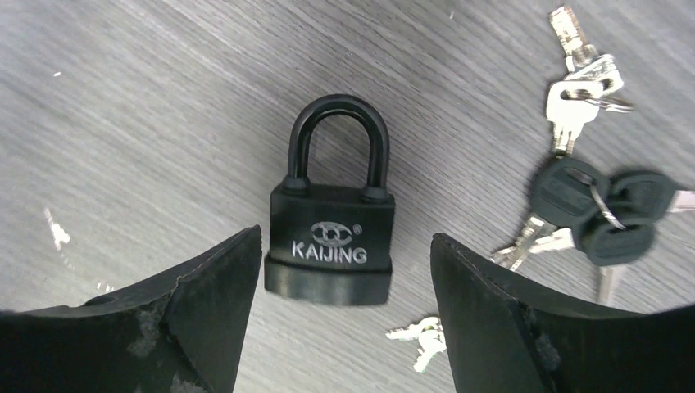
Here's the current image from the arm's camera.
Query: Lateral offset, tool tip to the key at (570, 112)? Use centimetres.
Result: Something like 9.5 cm right.
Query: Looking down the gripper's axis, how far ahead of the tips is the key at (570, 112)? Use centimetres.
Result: 3.8 cm.
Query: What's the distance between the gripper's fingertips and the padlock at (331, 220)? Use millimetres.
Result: I estimate 10 mm.
